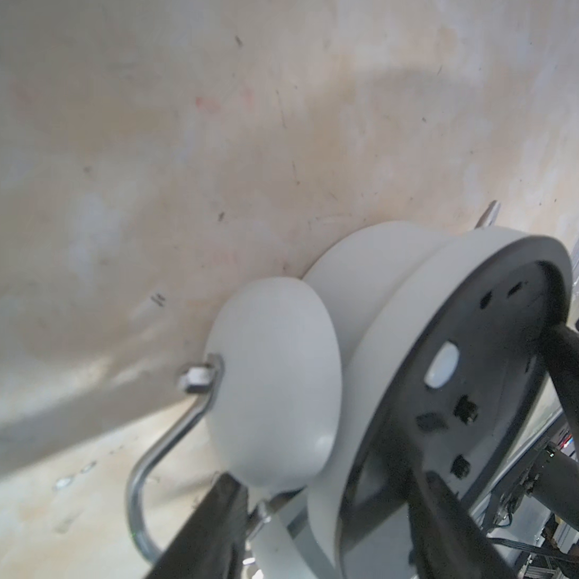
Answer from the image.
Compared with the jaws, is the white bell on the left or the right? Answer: left
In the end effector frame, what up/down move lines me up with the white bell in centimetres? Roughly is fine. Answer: up by 3 cm
